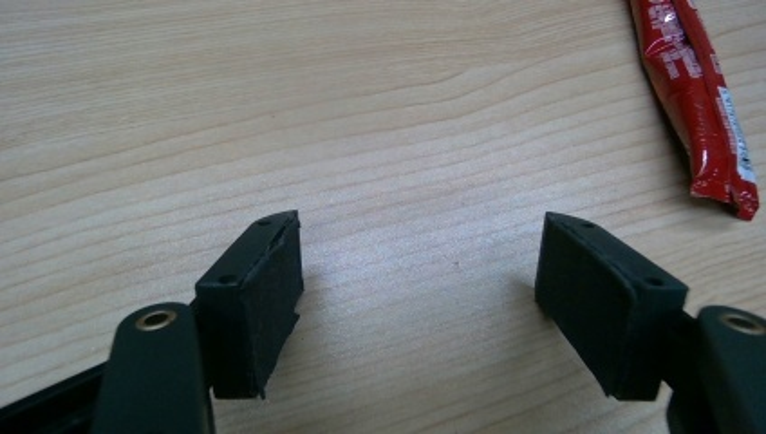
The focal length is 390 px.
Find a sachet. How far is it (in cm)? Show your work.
Pixel: (694, 100)
Edge pixels: (670, 117), (730, 94)
Size in pixels = √((730 - 670)² + (117 - 94)²) = 64 px
True size ≈ 2.0 cm
Distance from the camera = focal length × true size / size in pixels = 390 × 2.0 / 64 = 12.2 cm
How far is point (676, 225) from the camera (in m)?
0.12
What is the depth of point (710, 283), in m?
0.10
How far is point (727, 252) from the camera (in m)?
0.11
